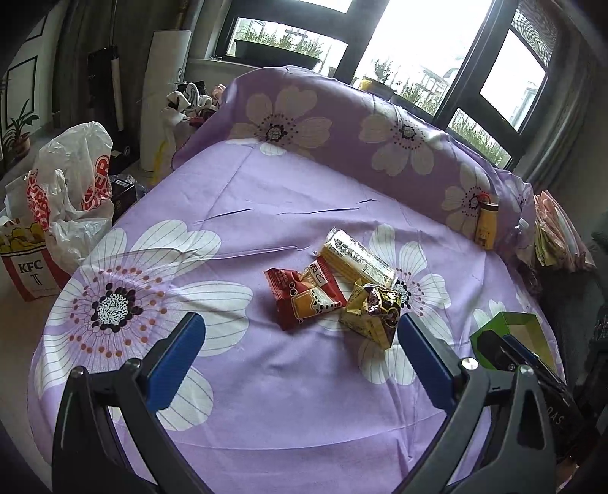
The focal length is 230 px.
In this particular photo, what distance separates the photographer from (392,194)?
1.723ft

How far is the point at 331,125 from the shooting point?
49.1 centimetres

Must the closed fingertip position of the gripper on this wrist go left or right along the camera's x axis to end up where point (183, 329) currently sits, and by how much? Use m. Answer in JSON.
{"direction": "left", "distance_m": 0.053}

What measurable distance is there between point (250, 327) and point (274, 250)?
96 mm

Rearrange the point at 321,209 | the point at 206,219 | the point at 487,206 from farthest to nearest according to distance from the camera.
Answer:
1. the point at 487,206
2. the point at 321,209
3. the point at 206,219

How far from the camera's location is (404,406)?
0.18 meters

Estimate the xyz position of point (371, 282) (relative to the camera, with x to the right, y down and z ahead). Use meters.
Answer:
(0.081, 0.041, 0.272)

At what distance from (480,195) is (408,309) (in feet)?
1.71

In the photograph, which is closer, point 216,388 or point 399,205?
point 216,388

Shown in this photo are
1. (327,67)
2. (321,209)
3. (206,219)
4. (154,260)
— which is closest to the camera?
(154,260)

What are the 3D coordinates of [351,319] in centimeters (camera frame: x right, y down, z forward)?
(4.8, 7.1, 22.6)

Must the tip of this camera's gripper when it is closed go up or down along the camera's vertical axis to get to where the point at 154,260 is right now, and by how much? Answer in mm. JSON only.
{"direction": "up", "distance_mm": 24}

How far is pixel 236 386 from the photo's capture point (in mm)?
157

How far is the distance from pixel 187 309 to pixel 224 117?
436mm

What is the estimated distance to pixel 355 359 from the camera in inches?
8.34

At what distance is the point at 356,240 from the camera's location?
1.122ft

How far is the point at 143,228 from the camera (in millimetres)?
218

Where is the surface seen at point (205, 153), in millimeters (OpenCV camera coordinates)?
(-178, -172, 369)

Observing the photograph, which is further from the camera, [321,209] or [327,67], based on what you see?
[327,67]

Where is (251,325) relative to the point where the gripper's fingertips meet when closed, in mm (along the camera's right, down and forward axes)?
(-48, 34, 70)

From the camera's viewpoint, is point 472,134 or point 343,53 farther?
point 472,134

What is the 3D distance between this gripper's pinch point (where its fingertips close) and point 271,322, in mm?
92

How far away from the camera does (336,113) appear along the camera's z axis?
0.48 metres

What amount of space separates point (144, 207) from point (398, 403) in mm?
369

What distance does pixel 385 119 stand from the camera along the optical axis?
484 millimetres

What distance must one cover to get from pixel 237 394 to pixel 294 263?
15.7cm

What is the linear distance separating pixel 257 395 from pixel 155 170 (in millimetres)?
642
